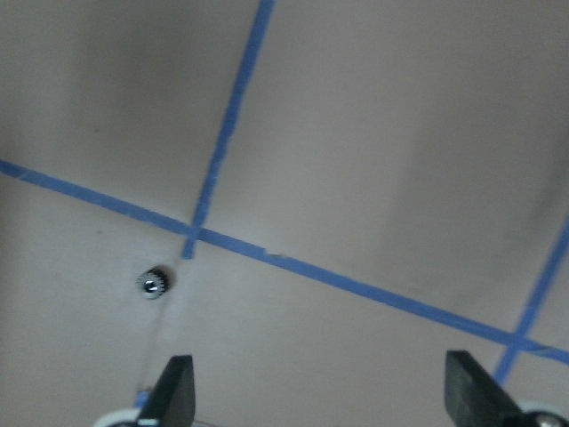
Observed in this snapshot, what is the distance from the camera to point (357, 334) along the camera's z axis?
303 mm

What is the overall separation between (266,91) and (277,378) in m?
0.214

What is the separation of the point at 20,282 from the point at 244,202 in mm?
196

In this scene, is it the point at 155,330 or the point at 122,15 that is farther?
the point at 155,330

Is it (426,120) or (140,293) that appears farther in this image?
(140,293)

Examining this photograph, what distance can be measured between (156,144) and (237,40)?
9.3 centimetres

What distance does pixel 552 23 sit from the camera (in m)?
0.255

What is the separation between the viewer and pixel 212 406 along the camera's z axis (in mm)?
326

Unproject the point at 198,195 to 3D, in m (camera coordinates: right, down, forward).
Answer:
(-0.066, -0.011, 0.299)

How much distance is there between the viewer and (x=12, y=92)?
0.301m

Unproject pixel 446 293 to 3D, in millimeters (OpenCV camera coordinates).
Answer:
(111, 58, 291)

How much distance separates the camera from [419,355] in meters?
0.301

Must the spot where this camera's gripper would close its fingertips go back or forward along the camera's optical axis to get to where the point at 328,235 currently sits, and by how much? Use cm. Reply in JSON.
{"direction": "forward", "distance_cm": 13.4}

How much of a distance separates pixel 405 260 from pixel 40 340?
0.297 metres

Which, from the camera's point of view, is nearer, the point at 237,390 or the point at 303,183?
the point at 303,183

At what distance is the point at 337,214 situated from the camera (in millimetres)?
290

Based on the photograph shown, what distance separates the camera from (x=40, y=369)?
1.110 feet

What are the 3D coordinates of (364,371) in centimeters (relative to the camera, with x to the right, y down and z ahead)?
(5.6, 12.0, 30.8)

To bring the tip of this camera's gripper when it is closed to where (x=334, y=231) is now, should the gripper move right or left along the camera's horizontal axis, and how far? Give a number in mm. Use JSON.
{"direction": "right", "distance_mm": 21}

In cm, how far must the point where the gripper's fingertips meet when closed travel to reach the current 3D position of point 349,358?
15.9

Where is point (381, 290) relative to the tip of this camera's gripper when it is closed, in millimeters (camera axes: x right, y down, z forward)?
(55, -3, 136)

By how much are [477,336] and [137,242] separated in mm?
259

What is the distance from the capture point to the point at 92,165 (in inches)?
11.95

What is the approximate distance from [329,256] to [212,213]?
0.298ft

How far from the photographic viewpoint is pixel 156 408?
0.364 ft
